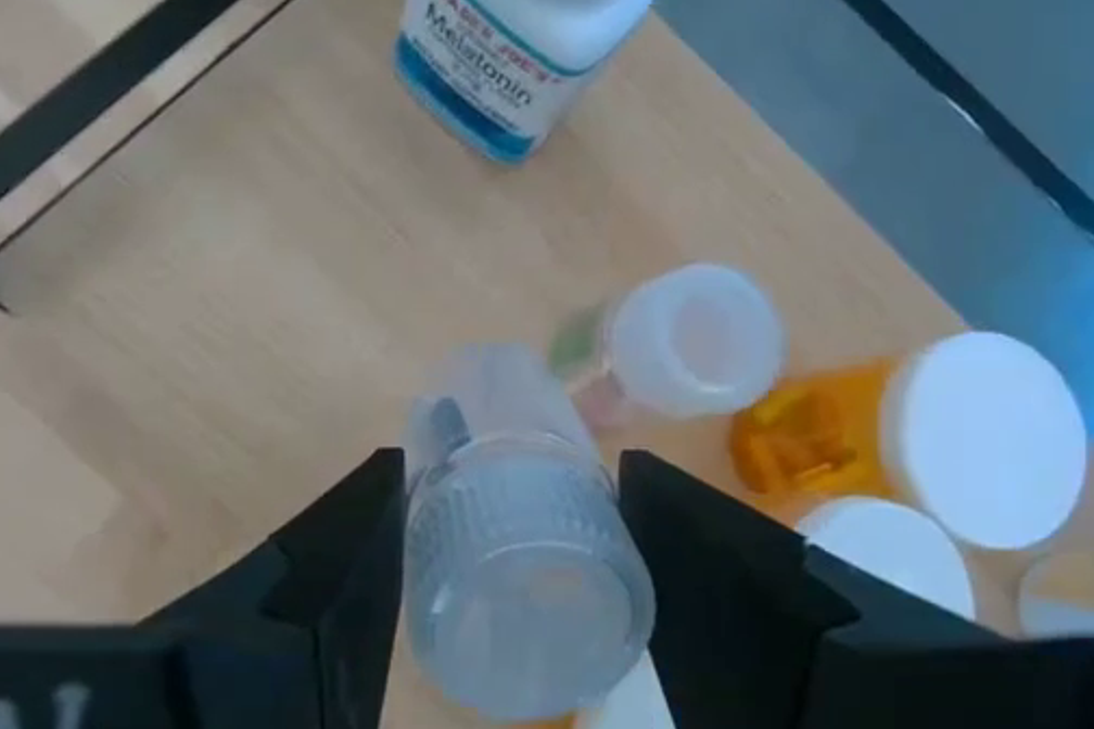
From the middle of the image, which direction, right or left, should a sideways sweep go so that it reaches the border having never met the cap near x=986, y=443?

left

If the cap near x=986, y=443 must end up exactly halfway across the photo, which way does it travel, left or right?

left

